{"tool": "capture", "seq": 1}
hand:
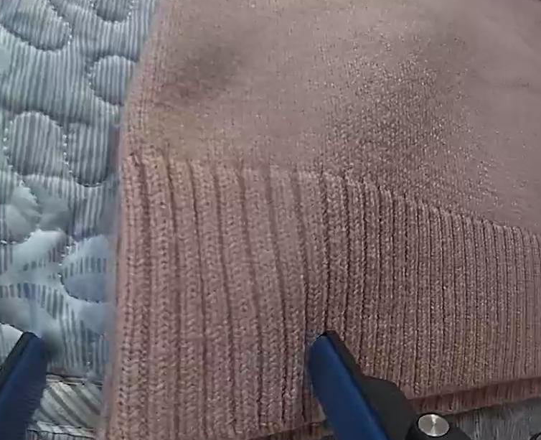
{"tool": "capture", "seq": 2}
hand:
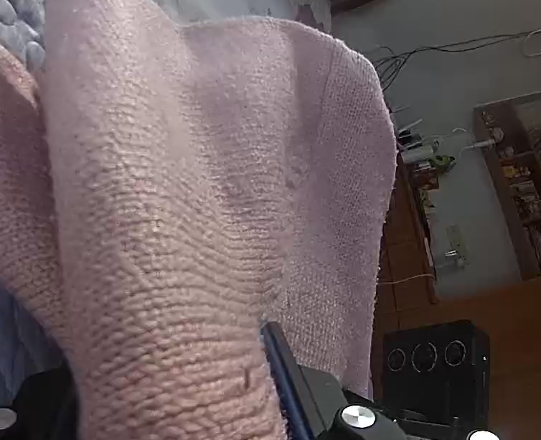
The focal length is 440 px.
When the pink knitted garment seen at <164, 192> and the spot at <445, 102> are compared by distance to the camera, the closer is the pink knitted garment seen at <164, 192>.
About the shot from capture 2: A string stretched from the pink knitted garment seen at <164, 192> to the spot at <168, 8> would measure 13.8 inches.
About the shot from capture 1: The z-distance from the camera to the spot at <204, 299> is 4.4 inches.
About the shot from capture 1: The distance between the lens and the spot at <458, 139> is 7.9 inches.
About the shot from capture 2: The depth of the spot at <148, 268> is 3.0 inches.
